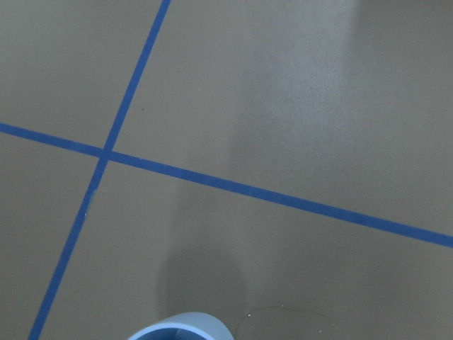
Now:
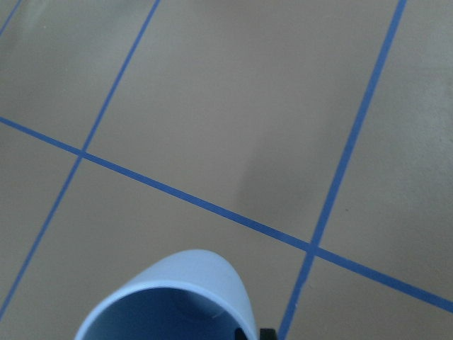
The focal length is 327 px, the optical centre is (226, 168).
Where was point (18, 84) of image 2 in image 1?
out of view
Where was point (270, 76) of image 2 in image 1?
out of view
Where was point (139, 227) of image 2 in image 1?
out of view
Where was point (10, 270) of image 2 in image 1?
out of view
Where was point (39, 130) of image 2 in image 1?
out of view
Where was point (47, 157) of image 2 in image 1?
out of view
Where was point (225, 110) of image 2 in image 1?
out of view
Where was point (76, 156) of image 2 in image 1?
out of view
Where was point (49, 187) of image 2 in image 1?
out of view
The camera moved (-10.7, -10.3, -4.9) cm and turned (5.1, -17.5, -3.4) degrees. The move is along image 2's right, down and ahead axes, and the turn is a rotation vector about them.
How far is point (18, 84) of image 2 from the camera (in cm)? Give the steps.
Match in image 1: out of view, so can't triangulate
Depth by eye ≈ 61.5 cm
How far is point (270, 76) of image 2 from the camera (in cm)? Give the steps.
Match in image 1: out of view, so can't triangulate
Depth by eye ≈ 44.9 cm
